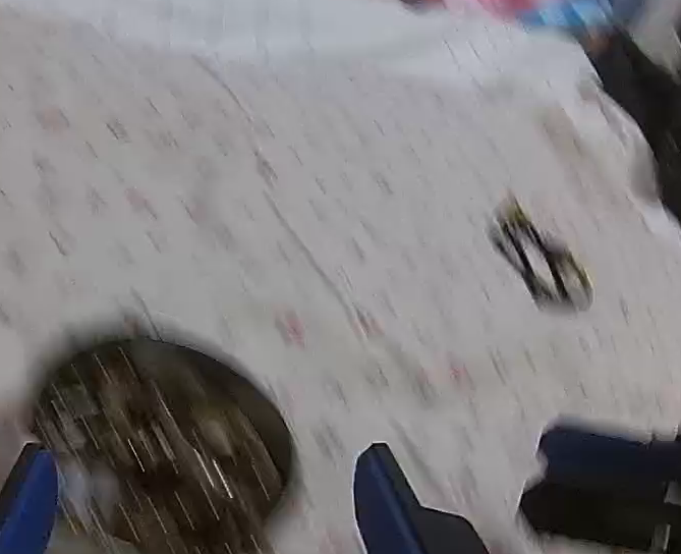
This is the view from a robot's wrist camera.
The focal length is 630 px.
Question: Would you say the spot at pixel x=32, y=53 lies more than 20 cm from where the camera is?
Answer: Yes.

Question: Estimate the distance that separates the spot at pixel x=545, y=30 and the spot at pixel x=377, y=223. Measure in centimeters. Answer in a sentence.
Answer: The distance of the spot at pixel x=545, y=30 from the spot at pixel x=377, y=223 is about 78.0 cm.

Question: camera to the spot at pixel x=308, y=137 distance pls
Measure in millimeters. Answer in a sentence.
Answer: The estimated depth of the spot at pixel x=308, y=137 from the camera is 494 mm.

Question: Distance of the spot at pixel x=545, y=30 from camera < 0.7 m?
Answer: No.

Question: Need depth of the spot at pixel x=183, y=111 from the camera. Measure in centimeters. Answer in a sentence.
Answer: From the lens, the spot at pixel x=183, y=111 is about 44.3 cm away.

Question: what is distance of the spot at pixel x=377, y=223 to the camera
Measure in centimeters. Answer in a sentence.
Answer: Seen from the camera, the spot at pixel x=377, y=223 lies at a depth of 45.5 cm.

